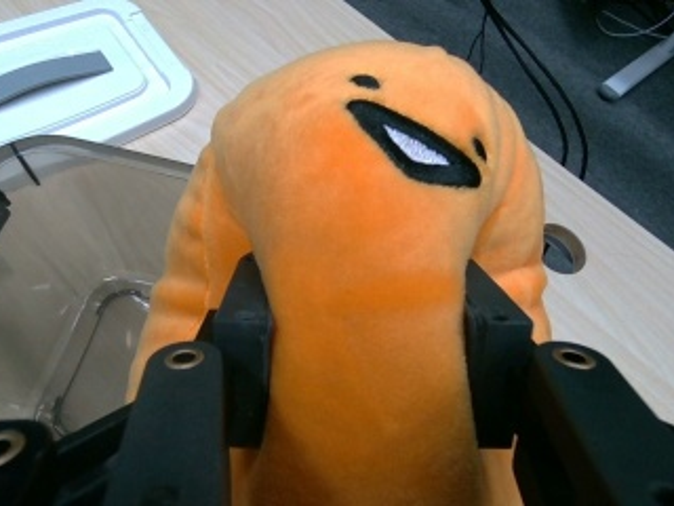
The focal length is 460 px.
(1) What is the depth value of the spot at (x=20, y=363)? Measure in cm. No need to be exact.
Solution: 29 centimeters
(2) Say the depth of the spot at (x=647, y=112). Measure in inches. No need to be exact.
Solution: 60 inches
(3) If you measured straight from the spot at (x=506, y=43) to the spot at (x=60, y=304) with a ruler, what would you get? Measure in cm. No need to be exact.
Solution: 166 centimeters
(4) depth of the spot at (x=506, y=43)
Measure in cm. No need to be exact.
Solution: 158 centimeters
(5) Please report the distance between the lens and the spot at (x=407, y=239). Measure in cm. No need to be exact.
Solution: 7 centimeters
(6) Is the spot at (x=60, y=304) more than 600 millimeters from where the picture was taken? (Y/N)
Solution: N
